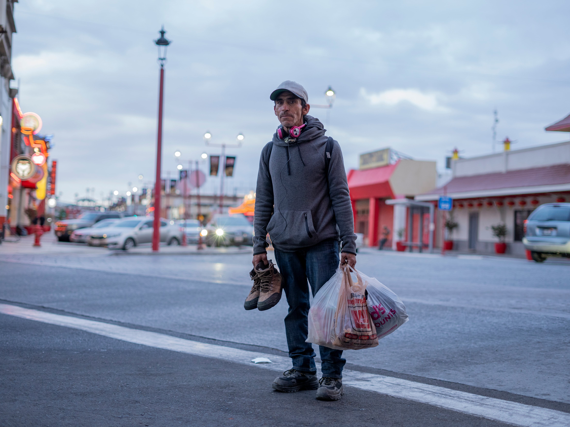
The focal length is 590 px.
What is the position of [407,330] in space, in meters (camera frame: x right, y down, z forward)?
(1.28, 1.22, 6.12)

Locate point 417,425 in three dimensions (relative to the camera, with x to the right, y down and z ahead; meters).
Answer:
(0.71, 1.13, 3.13)

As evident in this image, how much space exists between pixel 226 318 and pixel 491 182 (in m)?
27.6

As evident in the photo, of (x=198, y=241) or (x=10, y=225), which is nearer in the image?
(x=198, y=241)

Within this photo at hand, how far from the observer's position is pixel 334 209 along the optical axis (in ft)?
12.4

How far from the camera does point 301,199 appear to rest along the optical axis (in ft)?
12.4

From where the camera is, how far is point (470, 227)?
34300 millimetres

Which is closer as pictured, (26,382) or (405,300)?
(26,382)

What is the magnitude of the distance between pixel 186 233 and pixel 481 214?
651 inches

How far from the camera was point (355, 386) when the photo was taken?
157 inches

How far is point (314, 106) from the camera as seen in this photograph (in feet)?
96.1

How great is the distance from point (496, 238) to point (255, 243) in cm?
3020

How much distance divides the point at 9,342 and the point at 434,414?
364 centimetres

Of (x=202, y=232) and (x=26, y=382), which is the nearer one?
(x=26, y=382)

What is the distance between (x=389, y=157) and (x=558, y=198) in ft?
48.7

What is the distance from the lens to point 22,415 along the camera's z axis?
3058 mm

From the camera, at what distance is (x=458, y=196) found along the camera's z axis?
33.3m

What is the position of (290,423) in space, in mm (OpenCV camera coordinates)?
(30, 1114, 3102)

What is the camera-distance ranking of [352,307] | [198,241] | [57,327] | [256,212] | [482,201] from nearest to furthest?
[352,307] → [256,212] → [57,327] → [198,241] → [482,201]

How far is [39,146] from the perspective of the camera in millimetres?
49530

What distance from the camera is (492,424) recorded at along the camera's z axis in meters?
3.16

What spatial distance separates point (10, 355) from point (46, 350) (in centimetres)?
35

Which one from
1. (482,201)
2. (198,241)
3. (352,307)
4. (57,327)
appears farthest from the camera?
(482,201)
